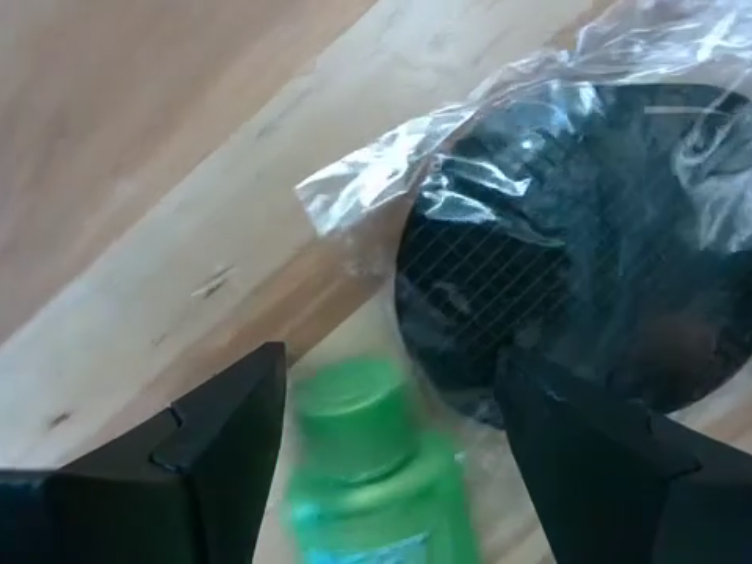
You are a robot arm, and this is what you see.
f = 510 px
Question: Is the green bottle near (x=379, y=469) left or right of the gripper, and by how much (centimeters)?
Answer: Left by 0.3 centimetres.

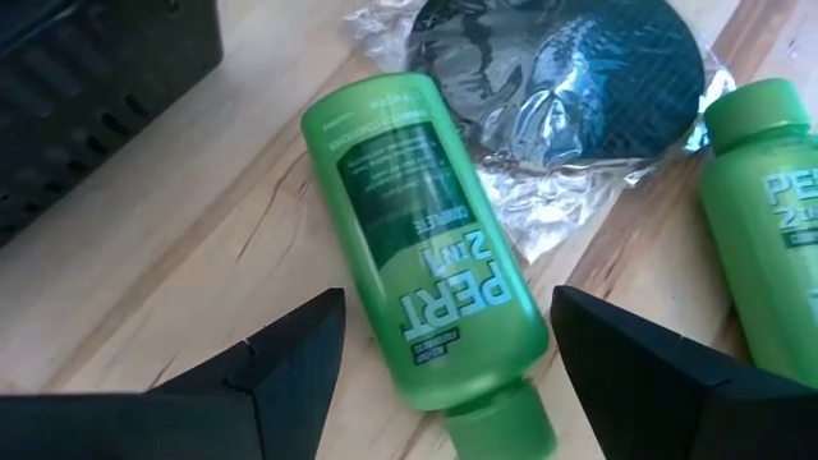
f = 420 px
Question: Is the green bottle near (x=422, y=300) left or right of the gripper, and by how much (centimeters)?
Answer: Left by 0.9 centimetres.

